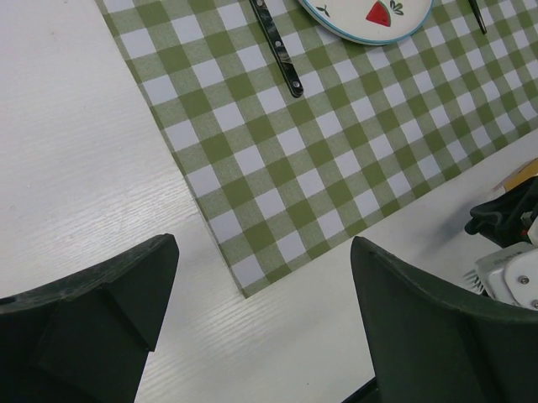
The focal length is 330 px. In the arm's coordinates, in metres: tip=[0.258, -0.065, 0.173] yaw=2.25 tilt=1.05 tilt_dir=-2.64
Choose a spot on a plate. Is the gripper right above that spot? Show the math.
Plate: pixel (363, 21)
Where the gripper would land: (216, 243)
Error right in the image ≈ 0.162 m
Error up in the image ≈ 0.258 m
Image right, in the arm's axes = (cos(yaw), sin(yaw)) = (cos(2.25), sin(2.25)) = (-0.628, 0.778)
Image up, in the arm's axes = (-sin(yaw), cos(yaw)) = (-0.778, -0.628)
Move = error right · image right + error up · image up = 0.162 · (-0.628, 0.778) + 0.258 · (-0.778, -0.628) = (-0.302, -0.036) m
Target = tip + move = (0.258, -0.065) + (-0.302, -0.036) = (-0.044, -0.101) m
Length of the move = √((-0.302)² + (-0.036)²) = 0.304 m
Lined up (within 0.02 m)? 0.304 ≥ 0.02, so no
